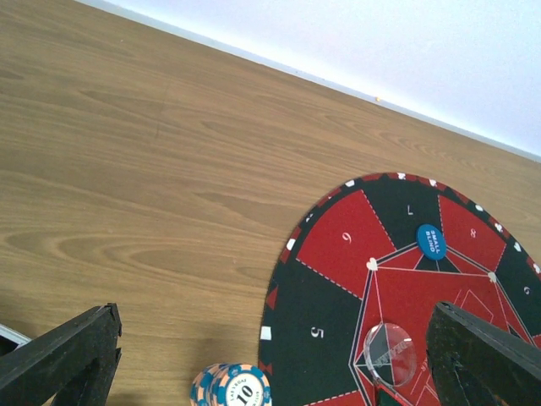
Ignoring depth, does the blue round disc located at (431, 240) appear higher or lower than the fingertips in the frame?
higher

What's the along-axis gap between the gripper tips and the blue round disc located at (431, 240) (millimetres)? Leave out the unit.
302

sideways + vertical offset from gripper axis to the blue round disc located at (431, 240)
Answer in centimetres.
right 21.3, then down 15.6

